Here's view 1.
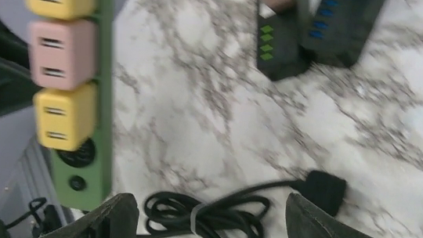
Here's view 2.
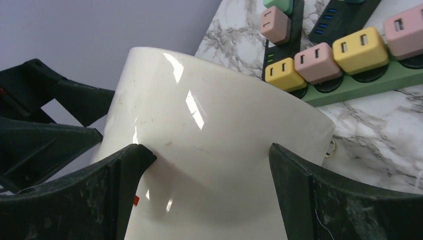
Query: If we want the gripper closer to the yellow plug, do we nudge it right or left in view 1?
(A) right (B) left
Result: B
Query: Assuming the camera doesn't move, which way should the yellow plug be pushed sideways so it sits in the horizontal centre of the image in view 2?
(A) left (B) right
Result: A
